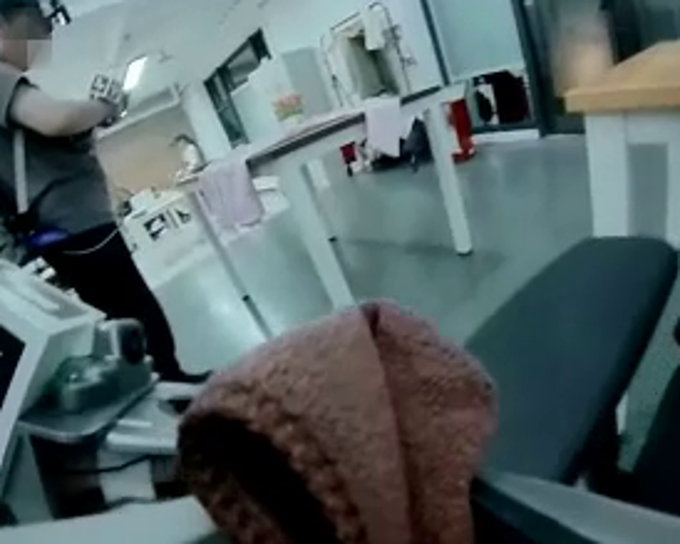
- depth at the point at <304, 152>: 1024 millimetres
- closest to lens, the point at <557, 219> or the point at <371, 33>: the point at <557, 219>
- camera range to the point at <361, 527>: 66 millimetres
